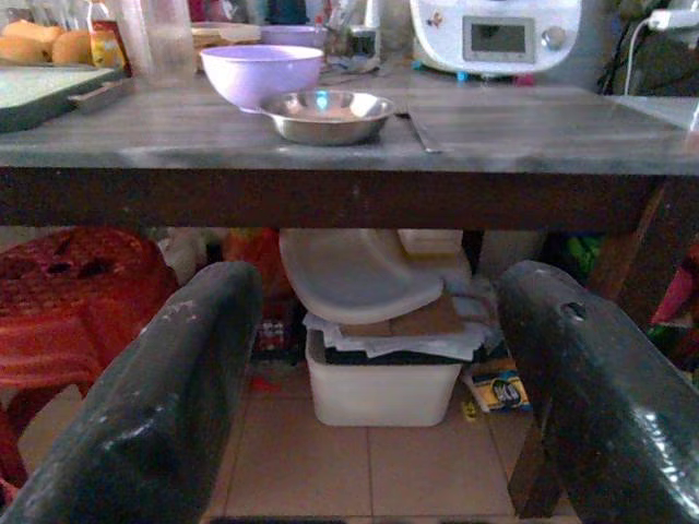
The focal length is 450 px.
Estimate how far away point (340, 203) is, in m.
0.44
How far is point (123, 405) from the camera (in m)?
0.06
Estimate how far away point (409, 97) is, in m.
0.64
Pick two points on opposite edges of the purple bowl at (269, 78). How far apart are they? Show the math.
Physical size ≈ 12.7 cm
Edges: (208, 78), (318, 78)
Size in pixels = 318 - 208 = 110 px
